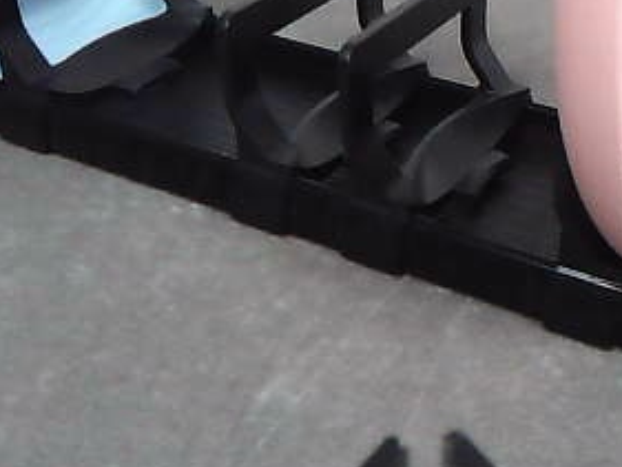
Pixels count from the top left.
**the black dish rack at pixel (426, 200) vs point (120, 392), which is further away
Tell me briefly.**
The black dish rack at pixel (426, 200) is the farther one.

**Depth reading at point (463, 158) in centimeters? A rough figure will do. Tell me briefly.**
The depth is 37 cm.

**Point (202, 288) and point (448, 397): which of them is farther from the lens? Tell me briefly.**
It's point (202, 288).

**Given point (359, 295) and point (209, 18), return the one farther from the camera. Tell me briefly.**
Point (209, 18), it's more distant.

